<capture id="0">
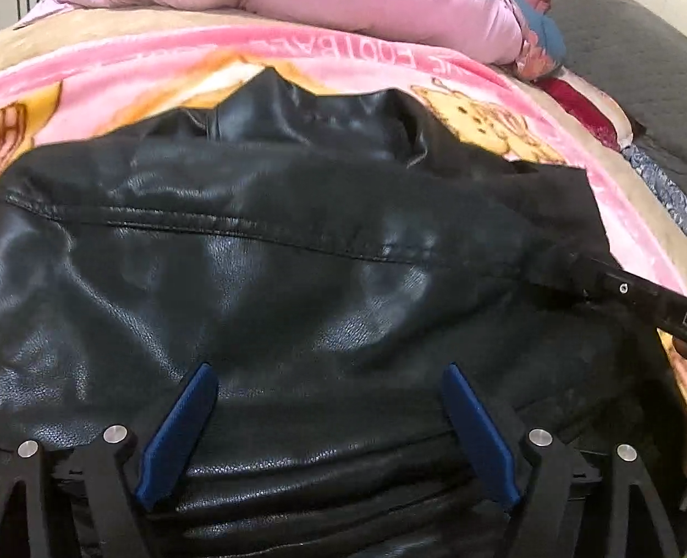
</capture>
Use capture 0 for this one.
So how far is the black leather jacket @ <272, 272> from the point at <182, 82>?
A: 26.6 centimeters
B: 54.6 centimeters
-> A: 26.6 centimeters
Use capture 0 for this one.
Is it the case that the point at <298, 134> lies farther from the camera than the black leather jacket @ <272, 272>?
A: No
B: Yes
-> B: Yes
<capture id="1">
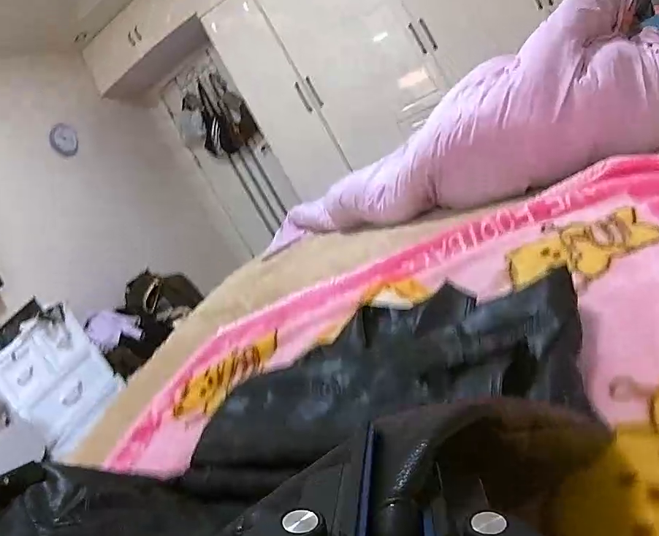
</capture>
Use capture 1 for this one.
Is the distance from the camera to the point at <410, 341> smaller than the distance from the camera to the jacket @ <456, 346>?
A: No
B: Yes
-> A: No
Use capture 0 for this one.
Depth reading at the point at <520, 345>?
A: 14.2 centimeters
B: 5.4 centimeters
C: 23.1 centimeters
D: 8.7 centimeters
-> A: 14.2 centimeters
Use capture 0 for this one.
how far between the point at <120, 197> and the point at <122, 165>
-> 2.0 centimeters.
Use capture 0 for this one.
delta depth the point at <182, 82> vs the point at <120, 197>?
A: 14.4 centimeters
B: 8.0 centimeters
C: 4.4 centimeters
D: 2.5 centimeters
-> A: 14.4 centimeters
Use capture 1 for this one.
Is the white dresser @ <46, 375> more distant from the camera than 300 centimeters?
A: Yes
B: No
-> B: No
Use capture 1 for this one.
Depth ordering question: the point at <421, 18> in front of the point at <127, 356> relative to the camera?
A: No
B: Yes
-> A: No
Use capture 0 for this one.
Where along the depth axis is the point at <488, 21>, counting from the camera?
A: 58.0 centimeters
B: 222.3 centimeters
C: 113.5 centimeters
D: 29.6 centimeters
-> A: 58.0 centimeters
